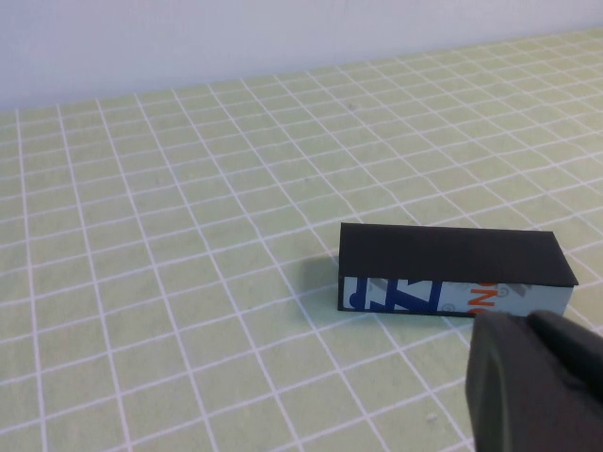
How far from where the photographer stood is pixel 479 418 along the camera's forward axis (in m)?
0.105

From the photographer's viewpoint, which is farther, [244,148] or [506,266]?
[244,148]

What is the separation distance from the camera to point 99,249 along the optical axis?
515 mm

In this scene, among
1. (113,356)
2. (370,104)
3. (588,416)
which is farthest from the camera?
(370,104)

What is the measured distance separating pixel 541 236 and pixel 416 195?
0.147 metres

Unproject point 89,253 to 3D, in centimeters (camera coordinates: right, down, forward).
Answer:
(-18.6, 1.7, 50.9)

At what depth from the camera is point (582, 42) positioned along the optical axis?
0.917m

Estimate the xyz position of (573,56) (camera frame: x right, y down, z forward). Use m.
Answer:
(0.417, -0.269, 0.870)

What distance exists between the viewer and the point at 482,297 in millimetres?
428

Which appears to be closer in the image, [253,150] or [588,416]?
[588,416]

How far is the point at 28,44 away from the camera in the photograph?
0.692 m

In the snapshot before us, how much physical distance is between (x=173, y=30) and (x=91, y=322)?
447mm

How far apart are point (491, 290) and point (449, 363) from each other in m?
0.063

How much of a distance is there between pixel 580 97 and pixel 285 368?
0.588 metres

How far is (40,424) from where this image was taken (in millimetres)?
372

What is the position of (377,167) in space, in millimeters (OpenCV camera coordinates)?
(87, -74, 622)

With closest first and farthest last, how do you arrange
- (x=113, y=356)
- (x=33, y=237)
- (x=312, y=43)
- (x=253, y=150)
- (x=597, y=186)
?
(x=113, y=356) → (x=33, y=237) → (x=597, y=186) → (x=253, y=150) → (x=312, y=43)

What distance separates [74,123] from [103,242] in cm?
25.3

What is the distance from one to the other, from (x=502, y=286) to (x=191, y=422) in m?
0.240

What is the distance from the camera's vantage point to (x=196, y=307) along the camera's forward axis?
45.4 centimetres

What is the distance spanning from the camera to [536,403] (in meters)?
0.078

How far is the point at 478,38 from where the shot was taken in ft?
3.017

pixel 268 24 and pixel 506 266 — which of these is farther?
pixel 268 24
